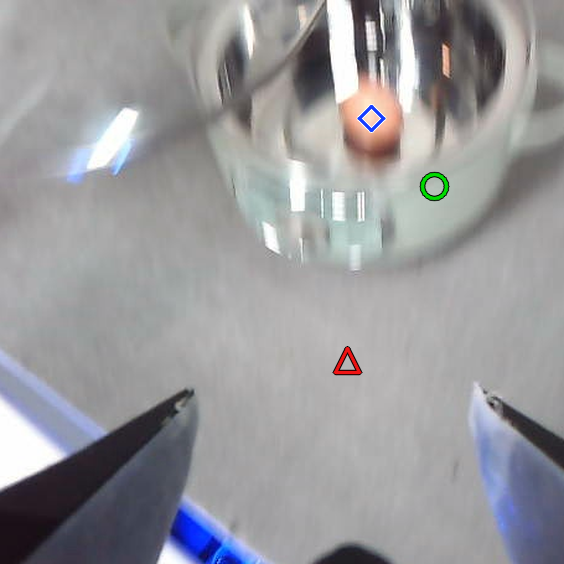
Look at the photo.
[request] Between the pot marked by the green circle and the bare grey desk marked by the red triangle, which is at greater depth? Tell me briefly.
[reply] The bare grey desk, by depth.
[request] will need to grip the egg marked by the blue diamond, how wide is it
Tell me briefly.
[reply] Maybe 5.2 cm.
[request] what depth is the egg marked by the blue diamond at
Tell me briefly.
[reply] Estimated at 46.7 cm.
